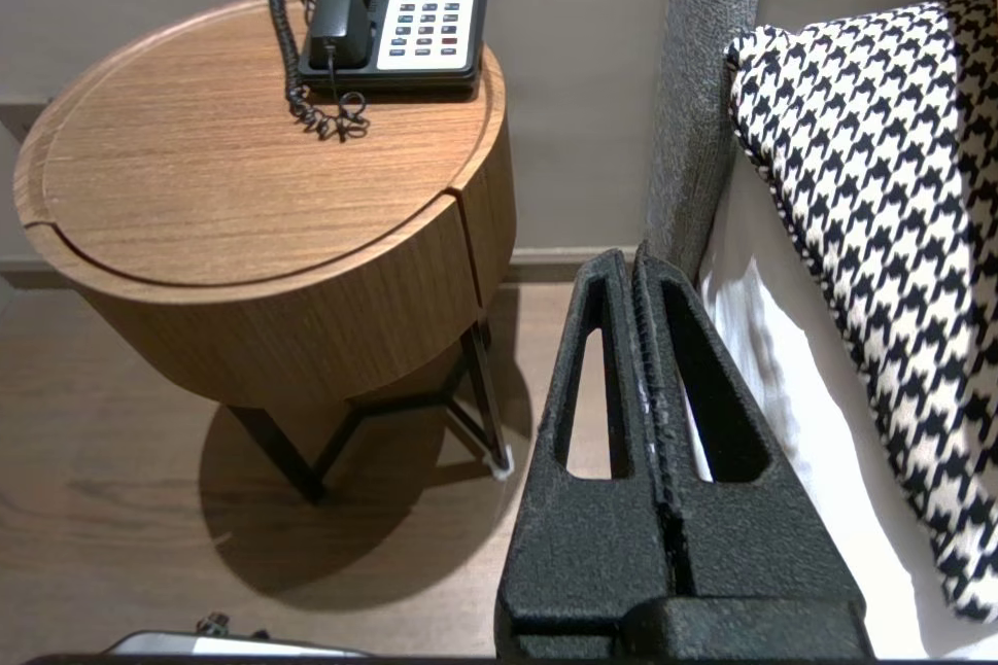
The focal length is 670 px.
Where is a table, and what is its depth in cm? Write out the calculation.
Position in the image: (235, 180)
Opposite edges: (47, 261), (516, 221)
Size in pixels = √((516 - 47)² + (261 - 221)²) = 471 px
Actual size ≈ 35.3 cm
Depth = focal length × actual size / size in pixels = 670 × 35.3 / 471 = 50.2 cm
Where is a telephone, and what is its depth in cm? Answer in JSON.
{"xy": [400, 10], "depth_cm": 58.5}
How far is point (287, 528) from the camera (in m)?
0.900
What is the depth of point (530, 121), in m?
0.866
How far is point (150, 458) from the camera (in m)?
0.960
